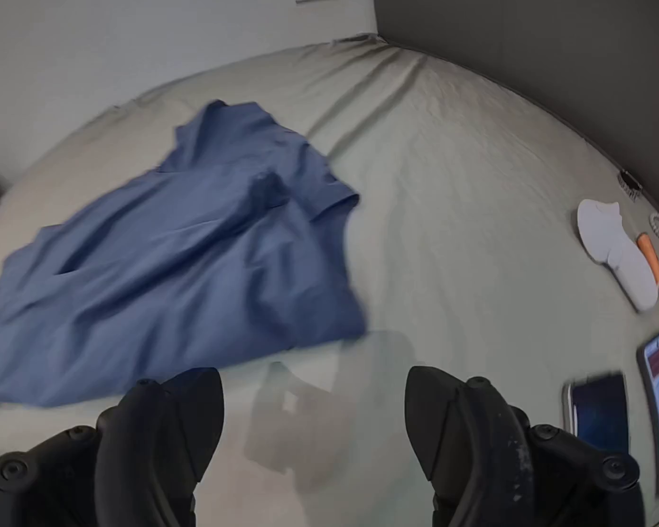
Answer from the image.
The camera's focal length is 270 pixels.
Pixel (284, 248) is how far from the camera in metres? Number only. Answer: 0.219
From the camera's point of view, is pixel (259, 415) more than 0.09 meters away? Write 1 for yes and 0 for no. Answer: 1
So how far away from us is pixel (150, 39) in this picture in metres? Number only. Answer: 0.682
